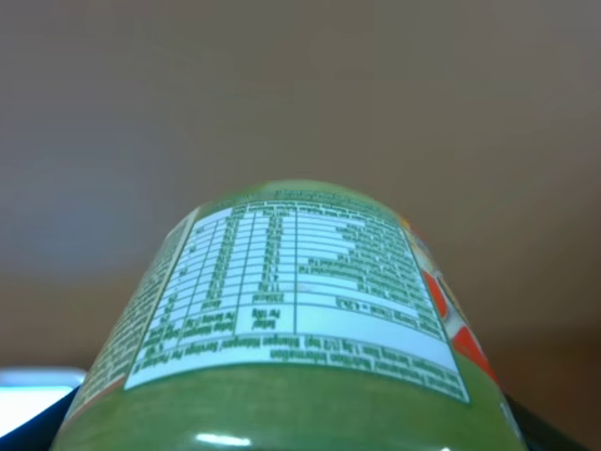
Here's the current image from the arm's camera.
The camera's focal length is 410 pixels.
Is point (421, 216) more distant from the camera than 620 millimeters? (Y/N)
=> N
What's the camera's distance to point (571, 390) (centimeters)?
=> 51.0 centimeters
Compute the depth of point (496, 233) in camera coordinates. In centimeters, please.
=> 38.7 centimeters
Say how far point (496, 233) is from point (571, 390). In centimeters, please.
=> 27.8 centimeters
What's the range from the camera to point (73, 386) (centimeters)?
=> 28.6 centimeters
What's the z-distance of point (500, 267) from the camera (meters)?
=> 0.429 meters
